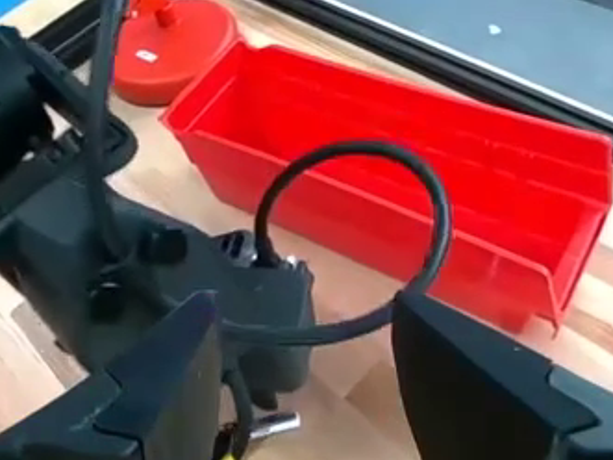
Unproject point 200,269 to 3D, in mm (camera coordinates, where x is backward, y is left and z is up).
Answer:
(-209, 37, -14)

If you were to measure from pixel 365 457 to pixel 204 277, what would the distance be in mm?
223

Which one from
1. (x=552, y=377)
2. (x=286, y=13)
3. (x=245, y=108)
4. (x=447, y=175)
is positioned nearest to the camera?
(x=552, y=377)

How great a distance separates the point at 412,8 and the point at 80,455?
217.1cm

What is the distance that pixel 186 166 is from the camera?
0.55m

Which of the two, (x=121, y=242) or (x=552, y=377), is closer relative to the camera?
(x=552, y=377)

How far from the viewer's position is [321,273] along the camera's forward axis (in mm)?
460

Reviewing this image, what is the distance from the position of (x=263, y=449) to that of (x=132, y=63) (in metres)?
0.40

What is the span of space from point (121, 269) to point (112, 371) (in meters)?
0.12

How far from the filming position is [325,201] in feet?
1.33

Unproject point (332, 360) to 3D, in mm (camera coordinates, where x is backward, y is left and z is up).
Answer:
(-420, -17, -90)

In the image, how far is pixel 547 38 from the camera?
1.84 m

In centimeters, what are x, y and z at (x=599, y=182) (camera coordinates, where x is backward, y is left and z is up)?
(-38.4, -17.9, 2.9)

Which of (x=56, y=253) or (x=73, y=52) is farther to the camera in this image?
(x=73, y=52)

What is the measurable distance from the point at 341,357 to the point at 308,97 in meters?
0.20

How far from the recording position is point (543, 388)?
0.236ft

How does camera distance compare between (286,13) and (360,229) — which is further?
(286,13)

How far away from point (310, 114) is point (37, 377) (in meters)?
0.29

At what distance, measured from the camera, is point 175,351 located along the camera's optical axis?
0.08 meters

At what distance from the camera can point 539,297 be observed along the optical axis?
35.4 cm

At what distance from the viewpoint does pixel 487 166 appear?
0.42 meters

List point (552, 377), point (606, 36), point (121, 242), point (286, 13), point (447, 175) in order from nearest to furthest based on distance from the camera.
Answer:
point (552, 377) < point (121, 242) < point (447, 175) < point (286, 13) < point (606, 36)

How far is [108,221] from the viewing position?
0.19m
